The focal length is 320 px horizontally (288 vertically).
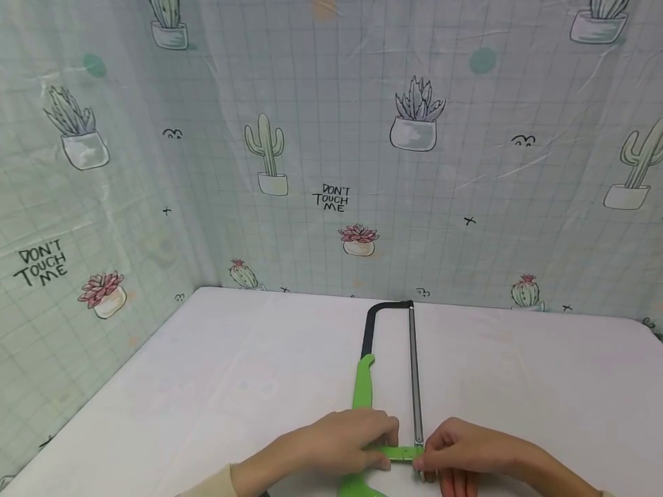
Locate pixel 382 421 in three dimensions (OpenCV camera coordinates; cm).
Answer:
(6.8, 25.6, 42.8)

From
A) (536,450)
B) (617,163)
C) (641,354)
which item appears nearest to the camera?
(536,450)

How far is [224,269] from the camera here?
0.786 metres

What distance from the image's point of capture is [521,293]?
662 mm

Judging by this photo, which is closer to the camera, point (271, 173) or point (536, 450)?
point (536, 450)

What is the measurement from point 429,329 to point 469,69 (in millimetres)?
508

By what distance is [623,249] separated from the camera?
55.7 cm

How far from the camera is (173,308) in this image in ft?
2.429

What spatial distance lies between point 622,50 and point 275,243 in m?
0.673

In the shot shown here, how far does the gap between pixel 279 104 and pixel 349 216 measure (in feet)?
0.817

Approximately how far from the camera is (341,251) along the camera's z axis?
691mm

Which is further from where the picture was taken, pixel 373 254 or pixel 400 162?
pixel 373 254

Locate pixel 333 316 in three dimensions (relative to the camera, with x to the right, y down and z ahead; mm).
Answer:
(5, 163, 701)

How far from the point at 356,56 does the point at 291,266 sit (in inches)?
18.24

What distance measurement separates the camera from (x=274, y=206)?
66.8 centimetres

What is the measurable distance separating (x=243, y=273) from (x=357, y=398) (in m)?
0.413

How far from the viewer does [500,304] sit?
68.5cm

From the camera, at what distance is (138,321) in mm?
635

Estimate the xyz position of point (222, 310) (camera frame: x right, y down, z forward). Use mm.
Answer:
(-239, 151, 743)

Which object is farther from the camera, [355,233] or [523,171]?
[355,233]

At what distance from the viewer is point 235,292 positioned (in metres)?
0.799

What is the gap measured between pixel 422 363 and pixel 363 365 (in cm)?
10.6

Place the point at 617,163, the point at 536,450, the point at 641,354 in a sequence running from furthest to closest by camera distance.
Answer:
the point at 641,354
the point at 617,163
the point at 536,450
